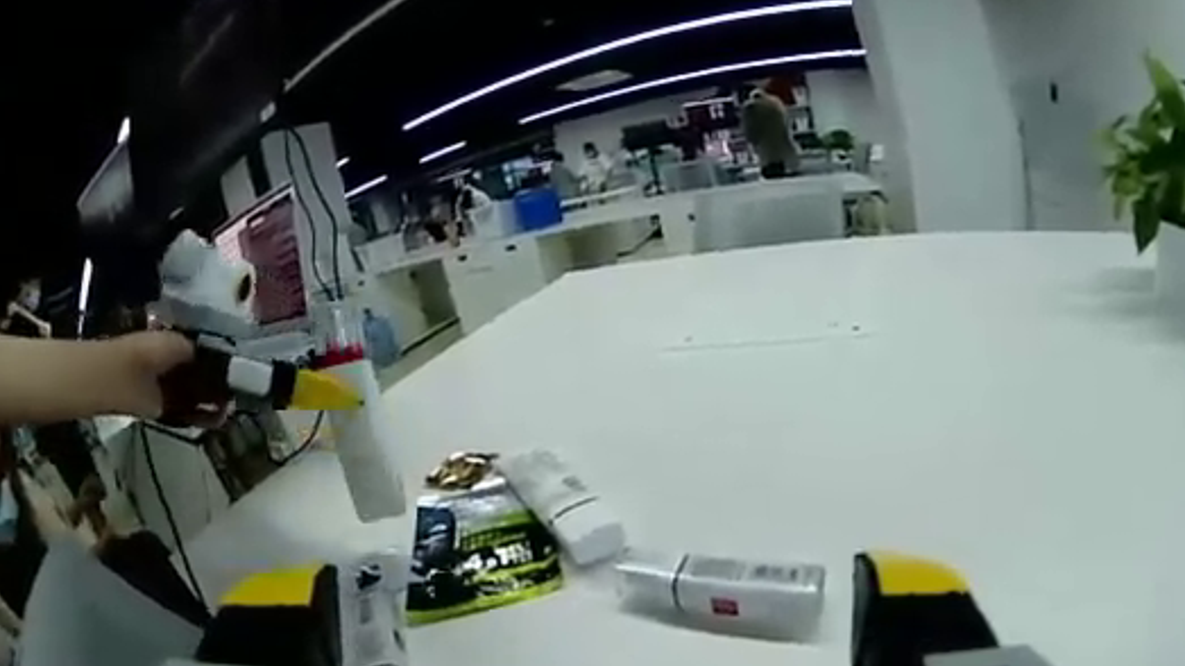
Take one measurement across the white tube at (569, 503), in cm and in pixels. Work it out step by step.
True span ≈ 4.3 cm
Opposite edges: (542, 525), (588, 488)
Span in the image = √((588 - 542)² + (525 - 488)²) = 59 px
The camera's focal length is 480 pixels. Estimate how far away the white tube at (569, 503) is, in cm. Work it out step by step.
Depth = focal length · true span / span in the image = 480 · 4.3 / 59 = 35.0 cm
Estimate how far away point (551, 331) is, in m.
0.843
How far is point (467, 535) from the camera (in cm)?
35.6
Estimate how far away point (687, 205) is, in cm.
243.8
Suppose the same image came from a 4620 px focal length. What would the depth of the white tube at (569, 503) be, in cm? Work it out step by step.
Depth = focal length · true span / span in the image = 4620 · 4.3 / 59 = 336.7 cm
